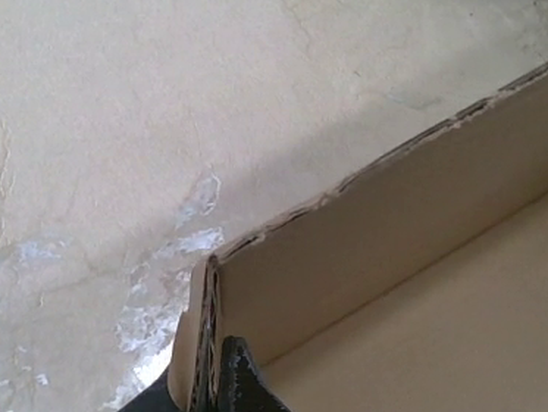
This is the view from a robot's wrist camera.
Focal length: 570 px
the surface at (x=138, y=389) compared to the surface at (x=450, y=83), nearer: surface at (x=138, y=389)
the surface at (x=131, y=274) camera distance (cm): 25.4
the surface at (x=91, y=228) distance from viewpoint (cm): 25.9
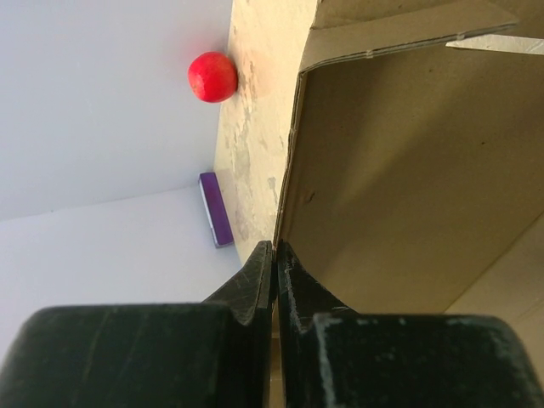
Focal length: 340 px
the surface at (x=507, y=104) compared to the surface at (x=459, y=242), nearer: surface at (x=507, y=104)
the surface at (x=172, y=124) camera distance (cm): 67.3
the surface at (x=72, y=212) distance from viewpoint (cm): 79.4
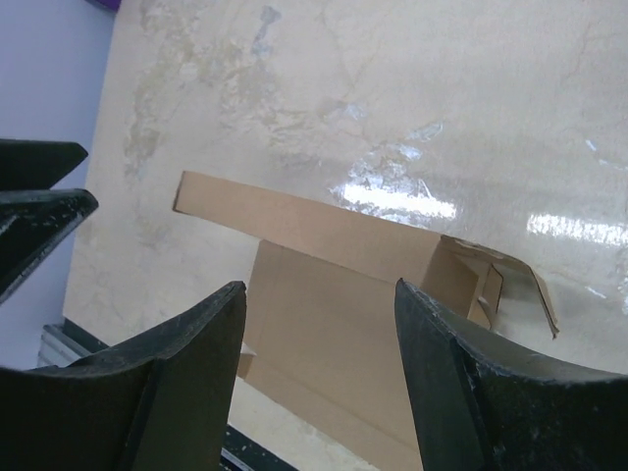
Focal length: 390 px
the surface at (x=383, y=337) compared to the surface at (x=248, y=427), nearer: surface at (x=383, y=337)
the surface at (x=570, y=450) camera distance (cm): 4.9
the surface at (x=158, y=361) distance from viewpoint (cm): 7.2
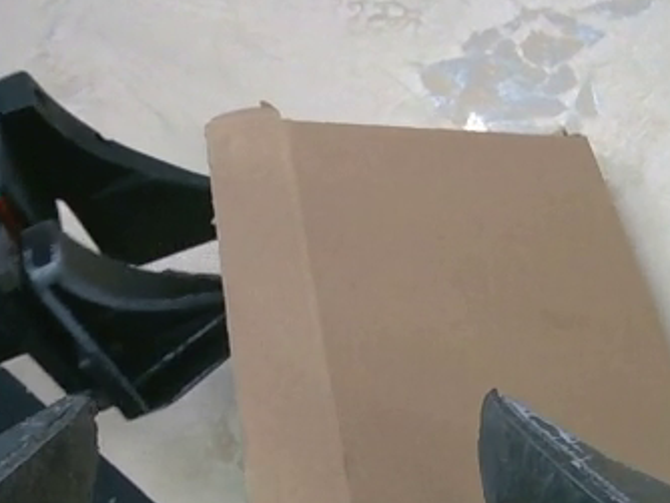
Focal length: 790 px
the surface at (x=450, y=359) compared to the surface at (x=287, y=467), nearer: surface at (x=287, y=467)
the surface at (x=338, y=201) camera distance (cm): 28.6
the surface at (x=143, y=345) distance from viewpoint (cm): 27.9
